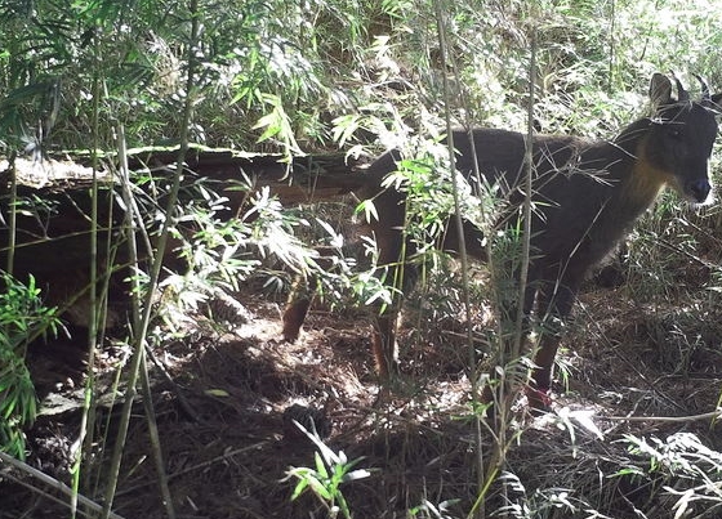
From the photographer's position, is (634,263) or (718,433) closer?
(718,433)

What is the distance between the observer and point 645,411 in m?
4.67

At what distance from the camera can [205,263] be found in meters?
3.04

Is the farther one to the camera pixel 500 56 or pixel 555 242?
pixel 555 242

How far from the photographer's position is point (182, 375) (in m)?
4.41

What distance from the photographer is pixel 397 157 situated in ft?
14.9

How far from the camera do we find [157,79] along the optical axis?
2.96 metres

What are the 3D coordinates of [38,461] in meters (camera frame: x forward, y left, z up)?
(3.76, 1.38, -0.87)

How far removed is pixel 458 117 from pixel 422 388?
1.20 metres

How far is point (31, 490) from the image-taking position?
3568mm

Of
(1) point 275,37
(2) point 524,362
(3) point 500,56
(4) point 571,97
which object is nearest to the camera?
(1) point 275,37

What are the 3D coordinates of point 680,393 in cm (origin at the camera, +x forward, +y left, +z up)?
(491, -179, -75)

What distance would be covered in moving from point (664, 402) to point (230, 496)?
2421 millimetres

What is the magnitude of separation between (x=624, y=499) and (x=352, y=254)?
202cm

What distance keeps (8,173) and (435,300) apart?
189cm

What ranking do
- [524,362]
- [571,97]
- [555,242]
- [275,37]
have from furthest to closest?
[571,97]
[555,242]
[524,362]
[275,37]

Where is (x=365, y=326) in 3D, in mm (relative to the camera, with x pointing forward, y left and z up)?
(5406, -28, -414)

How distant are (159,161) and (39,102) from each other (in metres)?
0.92

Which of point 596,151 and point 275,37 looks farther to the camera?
point 596,151

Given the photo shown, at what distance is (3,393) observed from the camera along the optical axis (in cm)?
328

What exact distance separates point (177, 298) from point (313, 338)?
7.46 feet

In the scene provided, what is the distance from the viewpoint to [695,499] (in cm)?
351

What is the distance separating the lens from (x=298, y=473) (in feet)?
8.65
